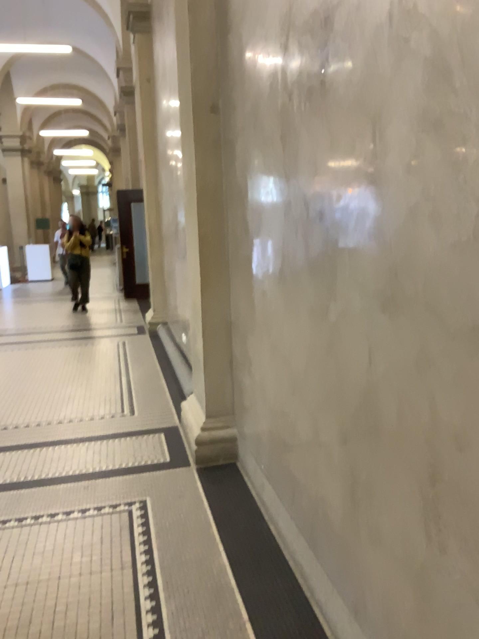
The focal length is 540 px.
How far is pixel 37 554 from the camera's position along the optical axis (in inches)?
98.7

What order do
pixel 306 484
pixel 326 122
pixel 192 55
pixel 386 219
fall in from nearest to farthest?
pixel 386 219, pixel 326 122, pixel 306 484, pixel 192 55

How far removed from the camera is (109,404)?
4555 millimetres

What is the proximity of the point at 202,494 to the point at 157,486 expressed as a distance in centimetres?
29

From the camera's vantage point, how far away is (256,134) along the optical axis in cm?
244

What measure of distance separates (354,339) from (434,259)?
1.56 feet

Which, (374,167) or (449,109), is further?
(374,167)

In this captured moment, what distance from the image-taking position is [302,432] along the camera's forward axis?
2.16 meters

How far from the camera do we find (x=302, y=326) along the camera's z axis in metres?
2.07

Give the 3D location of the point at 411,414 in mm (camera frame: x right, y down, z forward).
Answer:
(420, 238, 1317)

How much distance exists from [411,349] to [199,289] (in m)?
2.23

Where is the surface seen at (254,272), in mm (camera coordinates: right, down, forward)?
(69, -226, 2664)

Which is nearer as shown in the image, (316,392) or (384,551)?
(384,551)

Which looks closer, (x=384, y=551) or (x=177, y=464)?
(x=384, y=551)

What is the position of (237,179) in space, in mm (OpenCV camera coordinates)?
(-19, -732, 2846)

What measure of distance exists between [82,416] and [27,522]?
5.03ft

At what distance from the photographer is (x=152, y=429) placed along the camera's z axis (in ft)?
13.1

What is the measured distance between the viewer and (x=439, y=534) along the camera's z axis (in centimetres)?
124

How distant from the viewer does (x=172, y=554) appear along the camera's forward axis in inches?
98.0

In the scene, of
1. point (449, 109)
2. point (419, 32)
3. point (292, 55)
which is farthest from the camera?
point (292, 55)

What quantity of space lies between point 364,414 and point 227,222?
1.83 meters

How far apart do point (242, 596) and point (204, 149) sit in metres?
2.42

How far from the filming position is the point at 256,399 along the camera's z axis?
281cm
